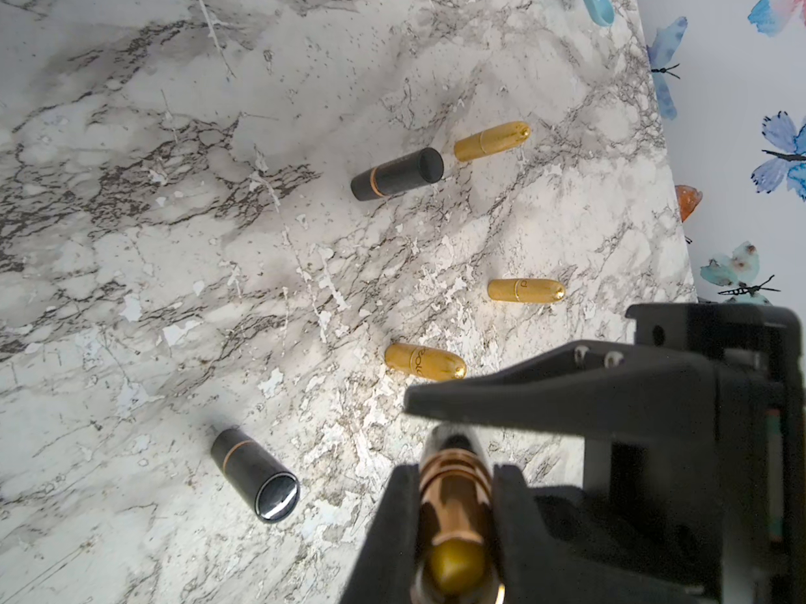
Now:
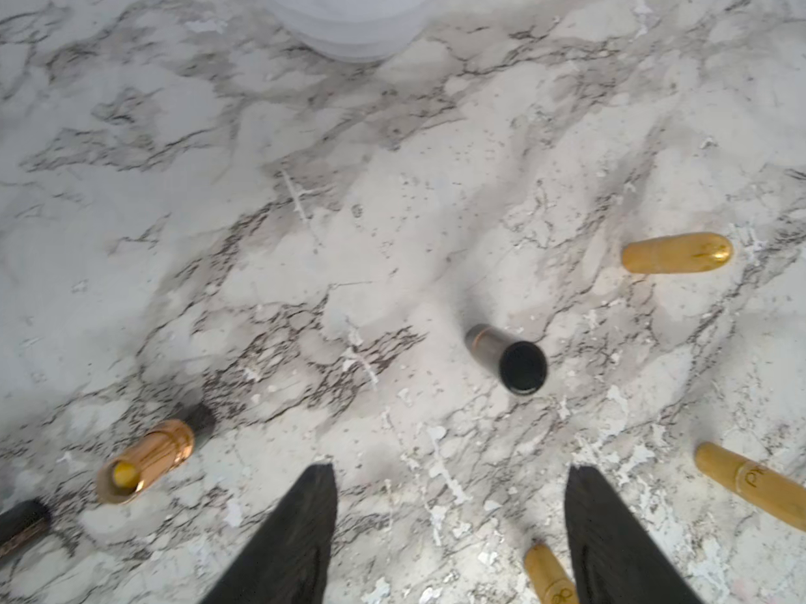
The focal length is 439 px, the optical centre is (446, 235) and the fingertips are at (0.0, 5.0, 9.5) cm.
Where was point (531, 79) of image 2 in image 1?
[405, 2]
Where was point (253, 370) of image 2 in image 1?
[159, 173]
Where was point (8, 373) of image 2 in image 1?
out of view
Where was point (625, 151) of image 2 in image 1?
[459, 77]
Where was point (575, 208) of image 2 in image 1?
[429, 106]
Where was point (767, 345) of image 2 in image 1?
[526, 224]
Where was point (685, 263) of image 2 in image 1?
[500, 142]
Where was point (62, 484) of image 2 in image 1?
out of view
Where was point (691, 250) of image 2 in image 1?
[507, 130]
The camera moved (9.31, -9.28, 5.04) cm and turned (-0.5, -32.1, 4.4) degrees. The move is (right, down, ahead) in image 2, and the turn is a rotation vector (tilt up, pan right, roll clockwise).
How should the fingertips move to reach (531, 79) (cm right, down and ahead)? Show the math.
Match in image 1: (405, 2)
Lens distortion: small
With the camera's turn undone = (405, 2) rotated by (0.5, 32.1, -4.4) degrees = (646, -33)
Disparity in x = 646 - 531 = 115 px
Pixels from centre = 646 - 446 = 200 px
Depth = (focal length × move right - pixels from centre × move ahead) / disparity = (439 × 9.31 - 200 × 5.04) / 115 = (4087.09 - 1008) / 115 = 3079.09 / 115 = 26.8 cm
Right of the camera ≈ 5.2 cm
Down from the camera ≈ -8.9 cm
From the fingertips = (right, down, depth) - fingertips = (5.2, -8.9, 26.8) - (0.0, 5.0, 9.5) = (5.2, -13.9, 17.3) cm
Between the fingers? no
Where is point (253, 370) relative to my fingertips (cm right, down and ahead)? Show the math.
Match in image 1: (159, 173)
Lens distortion: small
With the camera's turn undone = (159, 173) rotated by (0.5, 32.1, -4.4) degrees = (434, 189)
Disparity in x = 434 - 253 = 181 px
Pixels from centre = 434 - 446 = -12 px
Depth = (focal length × move right - pixels from centre × move ahead) / disparity = (439 × 9.31 - (-12) × 5.04) / 181 = (4087.09 - (-60.48)) / 181 = 4147.57 / 181 = 22.9 cm
Right of the camera ≈ -10.1 cm
Down from the camera ≈ 6.6 cm
From the fingertips = (right, down, depth) - fingertips = (-10.1, 6.6, 22.9) - (0.0, 5.0, 9.5) = (-10.1, 1.6, 13.4) cm
Between the fingers? no
